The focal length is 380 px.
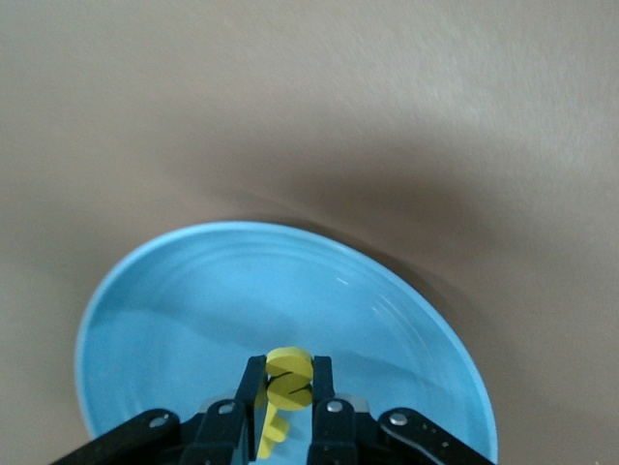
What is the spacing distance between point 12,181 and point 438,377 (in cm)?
22.9

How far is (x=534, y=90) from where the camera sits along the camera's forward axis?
5.14 inches

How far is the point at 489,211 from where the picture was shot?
0.145m

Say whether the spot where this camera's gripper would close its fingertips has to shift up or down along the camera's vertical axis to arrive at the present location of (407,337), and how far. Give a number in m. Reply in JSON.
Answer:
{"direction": "up", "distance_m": 0.021}

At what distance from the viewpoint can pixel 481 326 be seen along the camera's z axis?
0.159 m

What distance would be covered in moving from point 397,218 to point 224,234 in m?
0.071

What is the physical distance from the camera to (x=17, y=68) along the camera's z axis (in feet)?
0.570

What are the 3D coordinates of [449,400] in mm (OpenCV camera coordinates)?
(57, 68, 156)

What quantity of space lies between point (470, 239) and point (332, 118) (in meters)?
0.074

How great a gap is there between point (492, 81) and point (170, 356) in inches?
7.43

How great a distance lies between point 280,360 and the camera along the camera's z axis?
5.69 inches

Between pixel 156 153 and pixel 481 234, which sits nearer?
pixel 481 234

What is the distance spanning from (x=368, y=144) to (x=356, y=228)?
3.5cm

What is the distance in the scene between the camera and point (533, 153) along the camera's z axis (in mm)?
136

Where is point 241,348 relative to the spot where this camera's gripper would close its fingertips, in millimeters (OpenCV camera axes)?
(-24, -8, 17)

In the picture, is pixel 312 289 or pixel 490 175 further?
pixel 312 289

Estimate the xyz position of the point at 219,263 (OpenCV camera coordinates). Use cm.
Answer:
(-4.1, 1.2, 16.5)

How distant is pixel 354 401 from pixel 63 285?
0.171 meters

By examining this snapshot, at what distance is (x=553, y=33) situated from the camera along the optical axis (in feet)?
0.409

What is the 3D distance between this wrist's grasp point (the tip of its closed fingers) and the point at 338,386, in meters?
0.027

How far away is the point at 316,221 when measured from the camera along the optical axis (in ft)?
0.532

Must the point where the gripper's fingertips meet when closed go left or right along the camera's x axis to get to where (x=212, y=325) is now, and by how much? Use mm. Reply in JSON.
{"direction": "left", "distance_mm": 38}

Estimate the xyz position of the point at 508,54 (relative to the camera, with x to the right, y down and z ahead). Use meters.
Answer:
(0.068, -0.063, 0.129)

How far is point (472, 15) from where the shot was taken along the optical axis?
129mm
